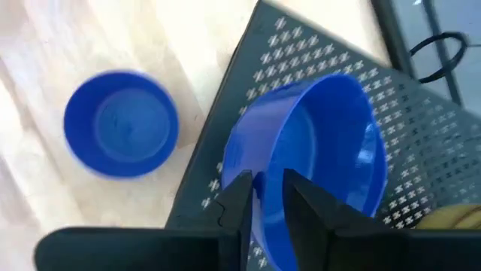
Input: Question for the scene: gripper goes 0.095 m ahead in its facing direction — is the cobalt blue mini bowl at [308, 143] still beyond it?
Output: no
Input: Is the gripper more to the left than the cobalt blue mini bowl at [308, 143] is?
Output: yes
